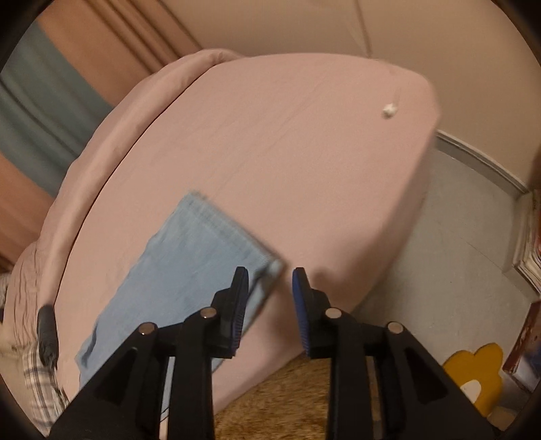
I'd like the distance from the camera to point (316, 81).
(A) 0.25 m (B) 0.45 m
-> (A) 0.25 m
Tell me the distance from the viewpoint to point (324, 207).
(A) 0.16 m (B) 0.04 m (C) 0.02 m (D) 0.08 m
-> (A) 0.16 m
point (327, 232) further than 0.1 m from cam
(A) Yes (B) No
-> (A) Yes
I'd like the distance from the camera to point (287, 215).
(A) 0.32 m (B) 0.10 m (C) 0.17 m (D) 0.05 m
-> (C) 0.17 m
How far does point (293, 46) lie from the point of view of this shot?
(A) 1.37 m (B) 0.65 m (C) 6.17 m (D) 2.91 m
-> (B) 0.65 m
